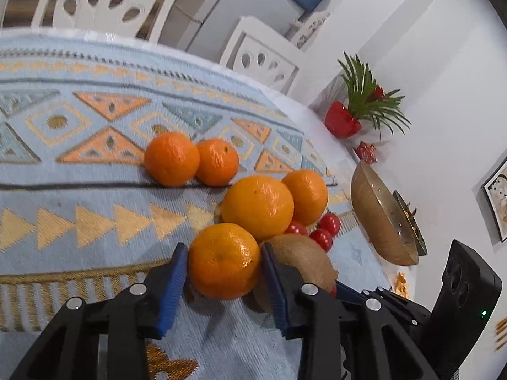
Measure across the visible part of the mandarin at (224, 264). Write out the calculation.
Actual span ~ 4.4 cm
Opposite edges: (224, 222), (224, 300)
Apparent span = 300 - 222 = 78 px
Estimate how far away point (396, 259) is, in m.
0.300
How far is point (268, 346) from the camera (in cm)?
13.0
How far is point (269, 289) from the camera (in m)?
0.092
